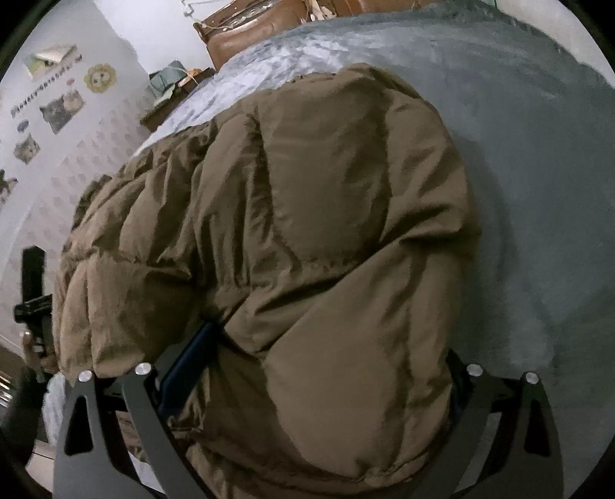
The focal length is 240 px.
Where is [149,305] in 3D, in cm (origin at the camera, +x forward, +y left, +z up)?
(9.6, 7.8, -2.6)

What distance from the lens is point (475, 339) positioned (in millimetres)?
87

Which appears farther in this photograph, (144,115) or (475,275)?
(144,115)

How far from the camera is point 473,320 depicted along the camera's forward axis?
9.2 cm

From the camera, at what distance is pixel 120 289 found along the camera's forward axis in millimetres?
92

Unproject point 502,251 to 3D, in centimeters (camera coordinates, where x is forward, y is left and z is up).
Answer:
(9.9, -10.8, 0.1)

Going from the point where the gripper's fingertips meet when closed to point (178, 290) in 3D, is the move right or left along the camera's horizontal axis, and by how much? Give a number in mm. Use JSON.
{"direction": "left", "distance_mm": 67}

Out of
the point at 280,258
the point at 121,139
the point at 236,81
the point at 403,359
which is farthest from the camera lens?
the point at 121,139

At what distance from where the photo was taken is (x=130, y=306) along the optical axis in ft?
0.30

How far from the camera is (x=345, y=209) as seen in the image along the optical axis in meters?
0.09

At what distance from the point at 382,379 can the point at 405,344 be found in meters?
0.01

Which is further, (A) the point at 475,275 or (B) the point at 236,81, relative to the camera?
(B) the point at 236,81

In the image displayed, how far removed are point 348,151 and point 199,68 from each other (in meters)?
2.14

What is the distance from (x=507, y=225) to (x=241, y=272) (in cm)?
15.0

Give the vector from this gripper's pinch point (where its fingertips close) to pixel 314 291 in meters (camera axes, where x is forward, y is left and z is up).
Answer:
(-0.041, -0.001, 0.022)

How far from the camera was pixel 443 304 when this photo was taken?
0.218 feet

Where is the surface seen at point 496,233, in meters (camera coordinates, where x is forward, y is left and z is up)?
(0.105, -0.110, 0.011)

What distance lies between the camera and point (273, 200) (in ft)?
0.32

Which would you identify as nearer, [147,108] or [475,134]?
[475,134]

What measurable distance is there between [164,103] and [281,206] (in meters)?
1.94

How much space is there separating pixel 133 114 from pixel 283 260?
2.24 meters

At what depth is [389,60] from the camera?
29.2cm

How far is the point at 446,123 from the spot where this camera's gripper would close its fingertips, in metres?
0.20

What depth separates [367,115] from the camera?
0.291 ft

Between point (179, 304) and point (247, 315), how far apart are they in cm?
4.2

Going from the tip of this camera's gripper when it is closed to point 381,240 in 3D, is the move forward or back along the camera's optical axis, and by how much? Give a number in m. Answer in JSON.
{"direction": "back", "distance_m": 0.045}

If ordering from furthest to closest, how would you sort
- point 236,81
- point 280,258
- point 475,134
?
point 236,81 → point 475,134 → point 280,258
